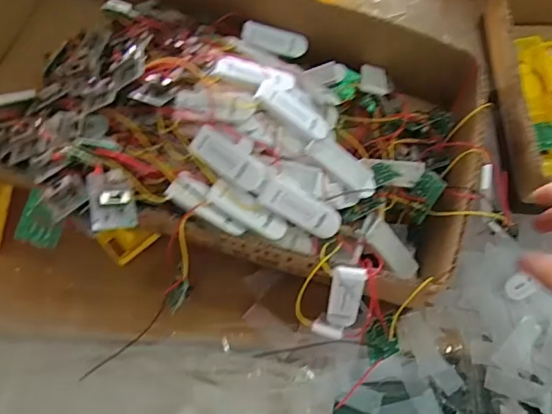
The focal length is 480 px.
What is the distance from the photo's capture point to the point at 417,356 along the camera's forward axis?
357 mm

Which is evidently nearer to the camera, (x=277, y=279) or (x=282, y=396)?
(x=282, y=396)

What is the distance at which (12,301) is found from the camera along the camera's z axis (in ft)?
1.300

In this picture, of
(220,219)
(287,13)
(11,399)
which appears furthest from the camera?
(287,13)

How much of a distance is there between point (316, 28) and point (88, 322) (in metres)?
0.314

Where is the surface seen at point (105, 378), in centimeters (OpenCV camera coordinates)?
(-12.5, 12.7, 36.2)

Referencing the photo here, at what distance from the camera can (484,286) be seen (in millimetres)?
385

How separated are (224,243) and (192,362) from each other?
0.355 ft

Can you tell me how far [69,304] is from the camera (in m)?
0.397

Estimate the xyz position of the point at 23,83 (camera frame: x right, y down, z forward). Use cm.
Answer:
(-24.1, -11.9, 47.2)

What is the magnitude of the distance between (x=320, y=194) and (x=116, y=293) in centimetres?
19.4

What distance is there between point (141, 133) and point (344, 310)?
18.5 cm

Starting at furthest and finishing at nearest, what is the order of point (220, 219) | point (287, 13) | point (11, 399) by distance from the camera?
point (287, 13), point (11, 399), point (220, 219)

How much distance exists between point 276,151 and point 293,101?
0.039 m

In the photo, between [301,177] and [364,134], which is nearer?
[301,177]

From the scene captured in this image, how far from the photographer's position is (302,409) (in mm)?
345

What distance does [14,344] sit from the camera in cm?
37.8

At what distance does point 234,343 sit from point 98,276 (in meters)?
0.132

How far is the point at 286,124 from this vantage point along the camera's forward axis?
0.342 meters

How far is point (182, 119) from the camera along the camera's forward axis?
0.339 meters

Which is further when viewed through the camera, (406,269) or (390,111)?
(390,111)

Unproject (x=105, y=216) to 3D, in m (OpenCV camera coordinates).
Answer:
(-0.106, 0.006, 0.303)

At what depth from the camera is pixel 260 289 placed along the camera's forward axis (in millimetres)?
398
